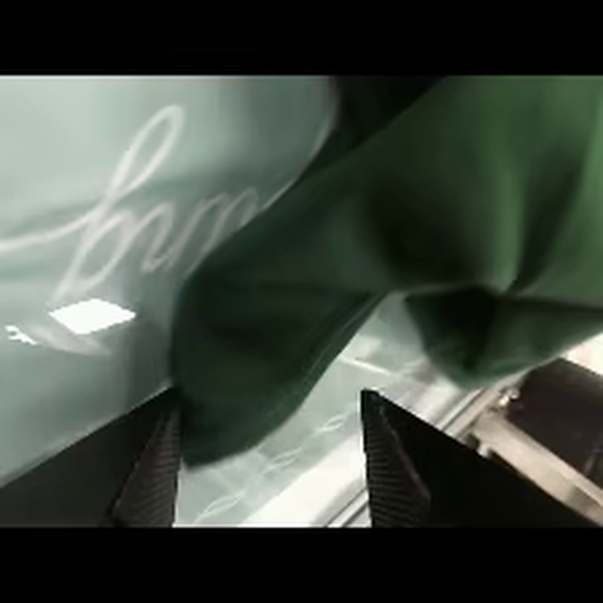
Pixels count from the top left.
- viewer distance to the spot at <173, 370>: 17 centimetres
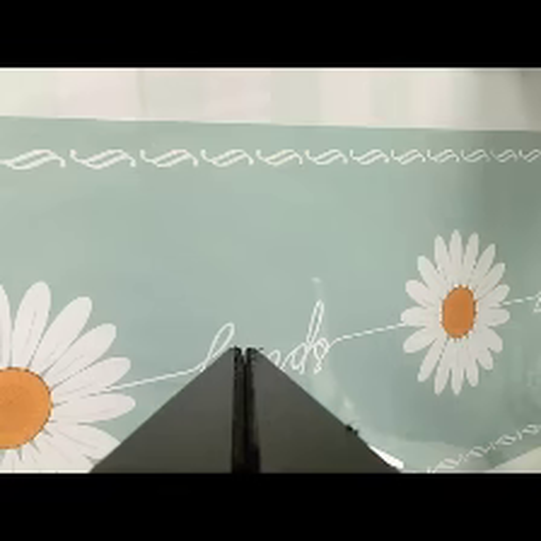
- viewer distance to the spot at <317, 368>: 36 centimetres
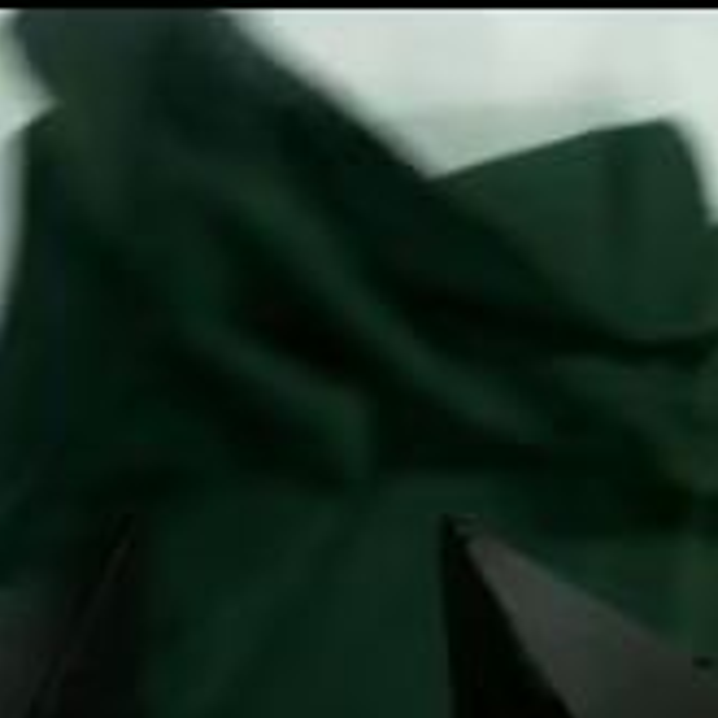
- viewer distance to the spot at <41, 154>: 26 centimetres
